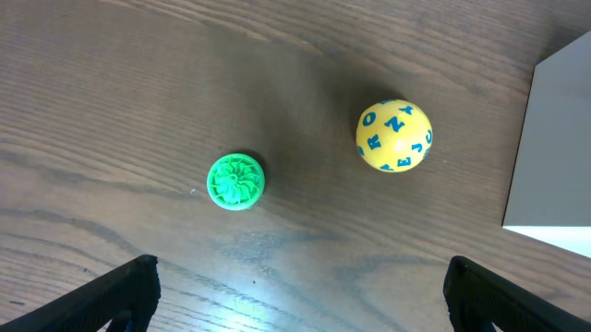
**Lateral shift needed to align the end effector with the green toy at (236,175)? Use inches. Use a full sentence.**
To line the gripper up with the green toy at (236,175), it needs to move 2.1 inches to the left.

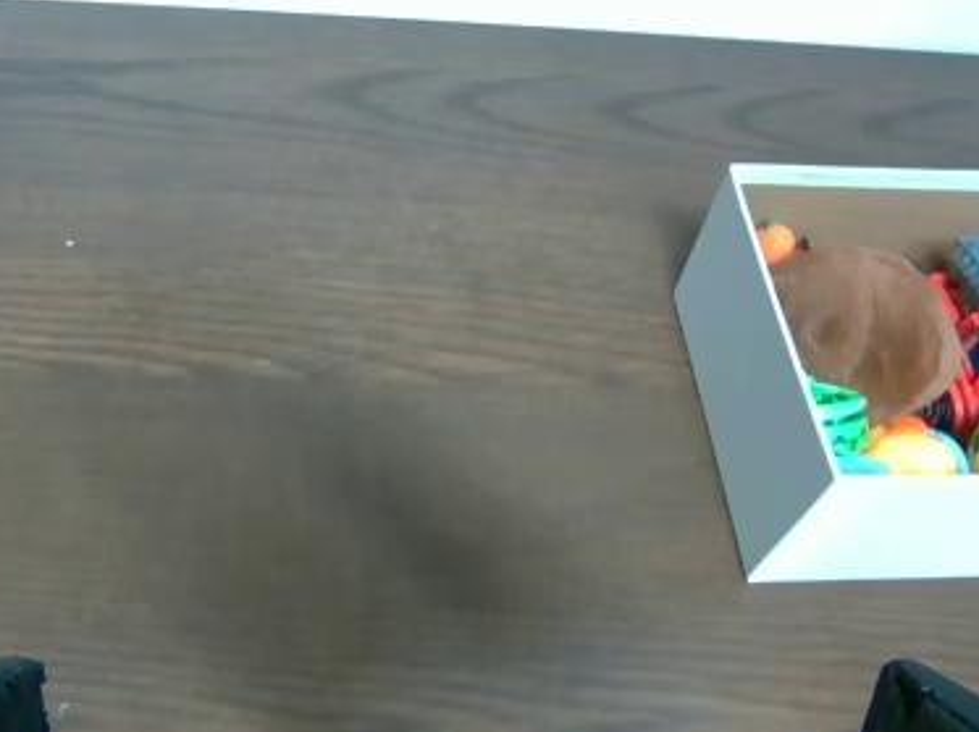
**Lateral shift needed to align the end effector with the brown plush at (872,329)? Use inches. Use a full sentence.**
To line the gripper up with the brown plush at (872,329), it needs to move 8.1 inches to the right.

